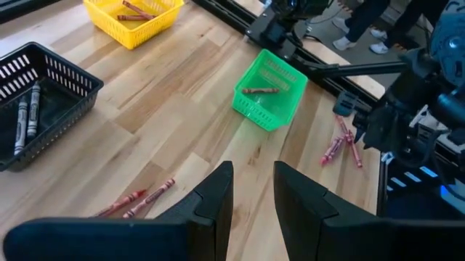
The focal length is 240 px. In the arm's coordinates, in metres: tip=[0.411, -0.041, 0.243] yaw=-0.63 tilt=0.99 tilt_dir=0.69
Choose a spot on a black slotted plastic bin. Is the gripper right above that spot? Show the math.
Black slotted plastic bin: at (70, 87)
Going straight down, the gripper lands at: (173, 248)
Error right in the picture ≈ -0.186 m
Error up in the picture ≈ 0.206 m
Picture right, in the arm's axes = (cos(yaw), sin(yaw)) = (cos(-0.63), sin(-0.63)) = (0.808, -0.589)
Picture up, in the arm's axes = (-sin(yaw), cos(yaw)) = (0.589, 0.808)
Move = error right × picture right + error up × picture up = -0.186 × (0.808, -0.589) + 0.206 × (0.589, 0.808) = (-0.029, 0.276) m
Target = tip + move = (0.411, -0.041) + (-0.029, 0.276) = (0.382, 0.235) m
Distance to move = √((-0.029)² + 0.276²) = 0.278 m
Lined up (within 0.02 m)? 0.278 ≥ 0.02, so no
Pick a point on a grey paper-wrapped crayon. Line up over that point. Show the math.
Grey paper-wrapped crayon: at (23, 104)
Going straight down, the gripper lands at: (173, 248)
Error right in the picture ≈ -0.228 m
Error up in the picture ≈ 0.164 m
Picture right, in the arm's axes = (cos(yaw), sin(yaw)) = (cos(-0.63), sin(-0.63)) = (0.808, -0.589)
Picture up, in the arm's axes = (-sin(yaw), cos(yaw)) = (0.589, 0.808)
Move = error right × picture right + error up × picture up = -0.228 × (0.808, -0.589) + 0.164 × (0.589, 0.808) = (-0.088, 0.267) m
Target = tip + move = (0.411, -0.041) + (-0.088, 0.267) = (0.323, 0.226) m
Distance to move = √((-0.088)² + 0.267²) = 0.281 m
Lined up before moving (within 0.02 m)? 0.281 ≥ 0.02, so no
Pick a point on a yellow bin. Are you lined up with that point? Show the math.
Yellow bin: at (131, 32)
Going straight down, the gripper lands at: (173, 248)
Error right in the picture ≈ -0.124 m
Error up in the picture ≈ 0.313 m
Picture right, in the arm's axes = (cos(yaw), sin(yaw)) = (cos(-0.63), sin(-0.63)) = (0.808, -0.589)
Picture up, in the arm's axes = (-sin(yaw), cos(yaw)) = (0.589, 0.808)
Move = error right × picture right + error up × picture up = -0.124 × (0.808, -0.589) + 0.313 × (0.589, 0.808) = (0.084, 0.326) m
Target = tip + move = (0.411, -0.041) + (0.084, 0.326) = (0.495, 0.285) m
Distance to move = √(0.084² + 0.326²) = 0.337 m
Lined up (within 0.02 m)? 0.337 ≥ 0.02, so no
